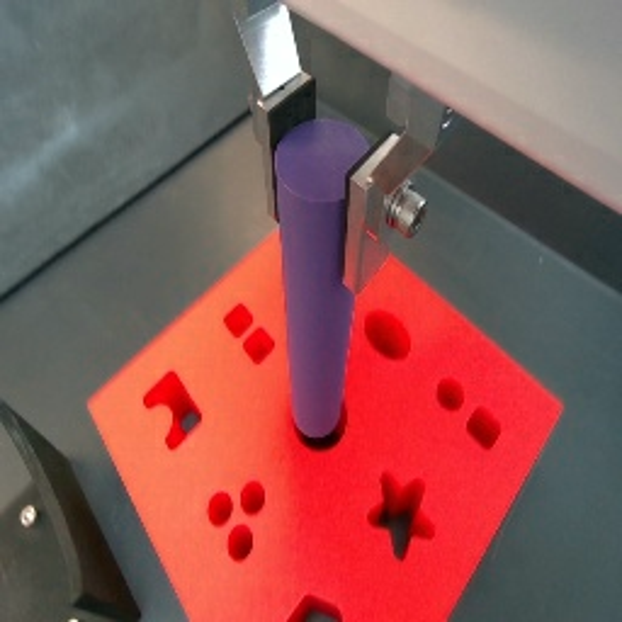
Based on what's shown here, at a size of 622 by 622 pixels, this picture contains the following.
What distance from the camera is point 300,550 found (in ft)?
0.709

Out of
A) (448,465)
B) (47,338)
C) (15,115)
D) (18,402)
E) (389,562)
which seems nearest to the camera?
(389,562)

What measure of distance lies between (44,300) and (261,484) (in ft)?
0.971

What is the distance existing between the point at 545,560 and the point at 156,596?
0.262m

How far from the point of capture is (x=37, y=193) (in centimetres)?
39.9

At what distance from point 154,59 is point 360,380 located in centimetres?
39.5

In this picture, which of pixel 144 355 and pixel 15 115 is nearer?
pixel 144 355

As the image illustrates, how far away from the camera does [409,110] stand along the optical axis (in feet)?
0.361

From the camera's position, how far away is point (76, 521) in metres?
0.239

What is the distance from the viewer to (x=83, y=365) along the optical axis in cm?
34.5

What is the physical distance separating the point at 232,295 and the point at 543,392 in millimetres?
229

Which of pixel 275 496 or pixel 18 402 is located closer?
pixel 275 496

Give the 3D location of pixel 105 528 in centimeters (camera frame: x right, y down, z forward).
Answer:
(-14.7, 12.1, 27.9)

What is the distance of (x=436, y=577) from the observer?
206 mm

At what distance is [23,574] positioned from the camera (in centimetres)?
26.1

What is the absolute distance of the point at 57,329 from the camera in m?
0.366

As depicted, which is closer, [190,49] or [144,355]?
[144,355]

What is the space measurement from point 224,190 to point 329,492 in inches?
12.05

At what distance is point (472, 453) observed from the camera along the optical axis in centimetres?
23.5

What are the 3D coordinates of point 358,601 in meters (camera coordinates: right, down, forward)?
(0.029, 0.118, 0.203)

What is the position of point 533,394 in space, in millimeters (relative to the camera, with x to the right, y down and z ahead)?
(153, 42, 250)

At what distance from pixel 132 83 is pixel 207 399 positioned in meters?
0.336

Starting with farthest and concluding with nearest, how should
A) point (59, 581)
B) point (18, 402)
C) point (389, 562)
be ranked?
1. point (18, 402)
2. point (59, 581)
3. point (389, 562)
